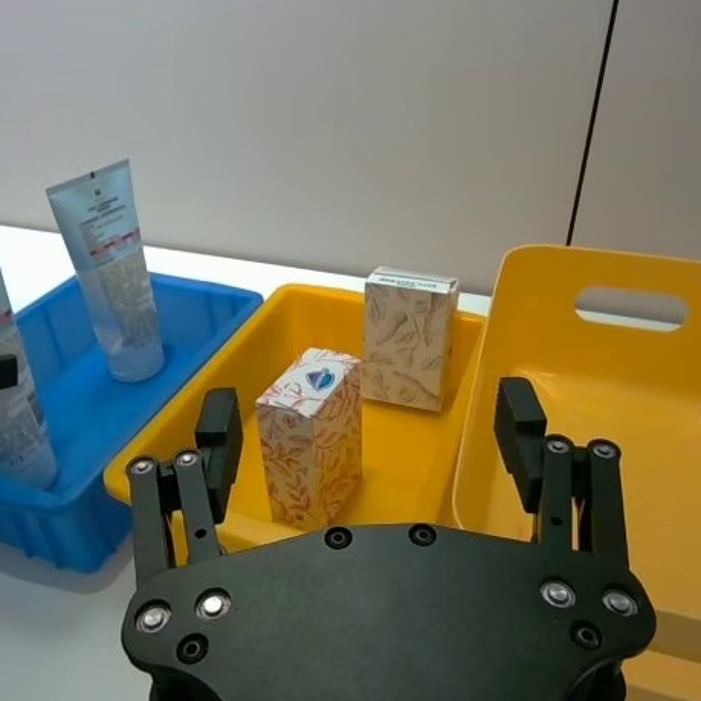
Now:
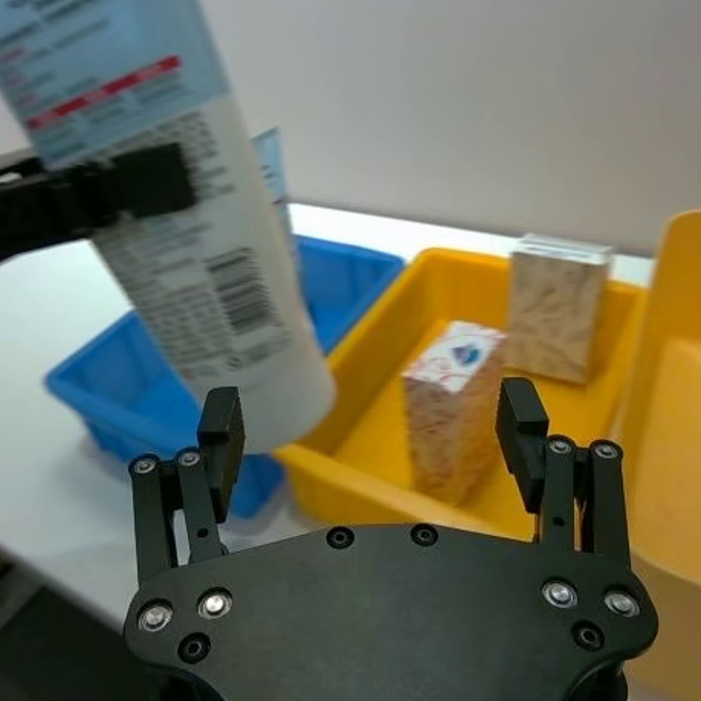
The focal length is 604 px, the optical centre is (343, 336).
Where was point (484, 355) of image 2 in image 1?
[338, 379]
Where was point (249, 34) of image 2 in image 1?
[102, 72]
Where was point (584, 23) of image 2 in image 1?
[425, 78]
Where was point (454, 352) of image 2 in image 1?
[308, 377]
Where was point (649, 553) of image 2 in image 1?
hidden
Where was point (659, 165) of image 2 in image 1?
[497, 209]
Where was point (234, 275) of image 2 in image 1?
moved
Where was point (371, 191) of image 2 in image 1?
[232, 233]
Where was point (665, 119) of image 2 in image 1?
[499, 168]
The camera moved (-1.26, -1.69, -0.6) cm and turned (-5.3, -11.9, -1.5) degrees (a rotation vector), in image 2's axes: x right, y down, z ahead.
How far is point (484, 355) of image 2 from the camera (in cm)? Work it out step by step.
In image 1: (338, 379)
Lens distortion: small
Without the rotation = (338, 379) rotated by (5.3, 11.9, 1.5) degrees = (465, 325)
Disparity in y = 325 - 355 = -30 px
Pixels from centre = 325 - 336 = -11 px
Depth = (focal length * move down - pixels from centre * move ahead) / disparity = (604 * (-1.69) - (-11) * (-0.6)) / (-30) = (-1020.76 - 6.6) / (-30) = -1027.36 / (-30) = 34.2 cm
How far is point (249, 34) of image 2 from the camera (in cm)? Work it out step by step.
In image 1: (102, 72)
Lens distortion: small
Without the rotation = (102, 72) rotated by (5.3, 11.9, 1.5) degrees = (238, 16)
Disparity in y = 16 - 34 = -18 px
Pixels from centre = 16 - 336 = -320 px
Depth = (focal length * move down - pixels from centre * move ahead) / disparity = (604 * (-1.69) - (-320) * (-0.6)) / (-18) = (-1020.76 - 192) / (-18) = -1212.76 / (-18) = 67.4 cm
